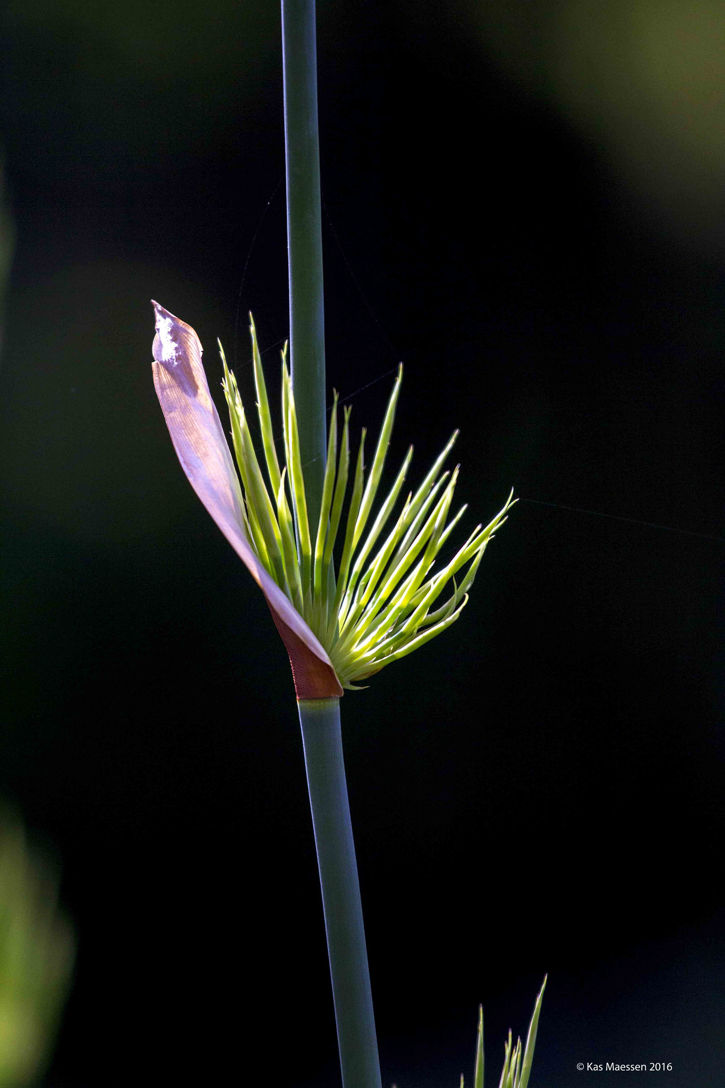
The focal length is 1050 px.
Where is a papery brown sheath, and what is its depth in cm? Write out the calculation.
Pixel: (227, 489)
Opposite edges: (155, 303), (318, 697)
Apparent span = √((318 − 155)² + (697 − 303)²) = 426 px
Actual span ≈ 5.6 cm
Depth = focal length × actual span / apparent span = 1050 × 5.6 / 426 = 13.8 cm
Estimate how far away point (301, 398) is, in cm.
14.9
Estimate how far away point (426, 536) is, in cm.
15.8
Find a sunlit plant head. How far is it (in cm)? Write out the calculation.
Pixel: (347, 523)
Opposite edges: (154, 349), (438, 633)
Apparent span = √((438 − 154)² + (633 − 349)²) = 402 px
Actual span ≈ 6.0 cm
Depth = focal length × actual span / apparent span = 1050 × 6.0 / 402 = 15.7 cm
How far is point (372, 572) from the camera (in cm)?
15.7
